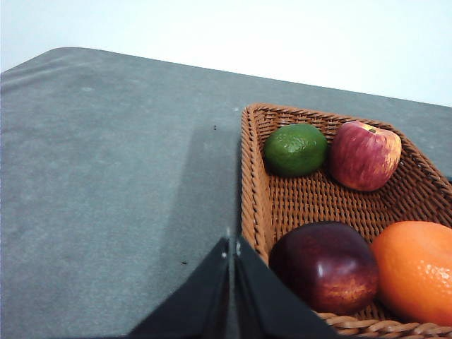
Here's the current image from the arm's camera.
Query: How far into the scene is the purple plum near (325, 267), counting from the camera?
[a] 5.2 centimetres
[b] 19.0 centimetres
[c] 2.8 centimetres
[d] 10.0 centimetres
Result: [b] 19.0 centimetres
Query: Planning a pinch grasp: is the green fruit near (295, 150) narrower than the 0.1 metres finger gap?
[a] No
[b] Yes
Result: [b] Yes
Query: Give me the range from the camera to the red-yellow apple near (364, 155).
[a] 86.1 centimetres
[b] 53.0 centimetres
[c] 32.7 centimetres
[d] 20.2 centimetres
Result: [c] 32.7 centimetres
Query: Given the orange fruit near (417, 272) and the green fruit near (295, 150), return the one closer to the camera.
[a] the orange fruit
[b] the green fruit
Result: [a] the orange fruit
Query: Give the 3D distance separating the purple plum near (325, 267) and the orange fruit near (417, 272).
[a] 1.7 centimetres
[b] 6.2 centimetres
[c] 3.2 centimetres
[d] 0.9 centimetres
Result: [b] 6.2 centimetres
